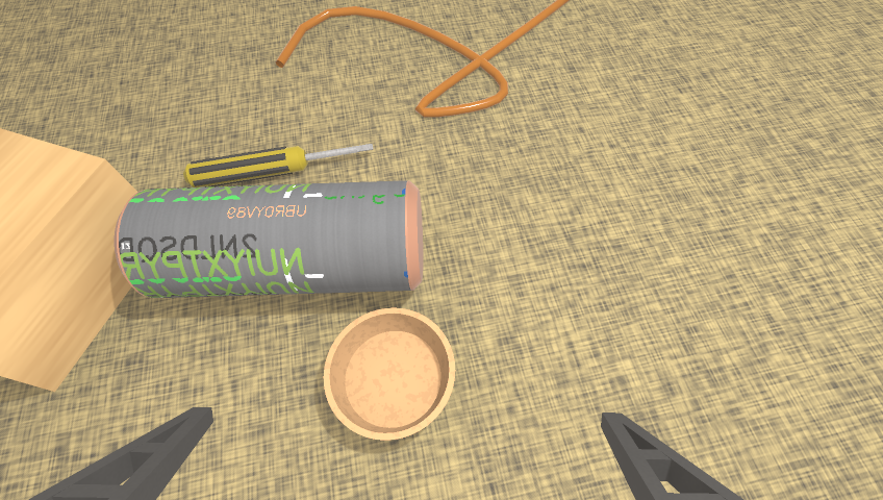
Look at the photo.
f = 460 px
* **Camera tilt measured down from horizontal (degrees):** 61°
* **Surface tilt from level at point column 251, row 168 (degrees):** 52°
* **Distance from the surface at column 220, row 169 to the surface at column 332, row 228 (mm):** 109 mm
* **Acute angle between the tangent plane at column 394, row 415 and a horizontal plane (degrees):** 0°
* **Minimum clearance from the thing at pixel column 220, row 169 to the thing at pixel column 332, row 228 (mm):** 26 mm
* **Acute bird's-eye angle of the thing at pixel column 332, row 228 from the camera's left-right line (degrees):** 1°
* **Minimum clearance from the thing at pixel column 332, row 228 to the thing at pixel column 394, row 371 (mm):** 8 mm
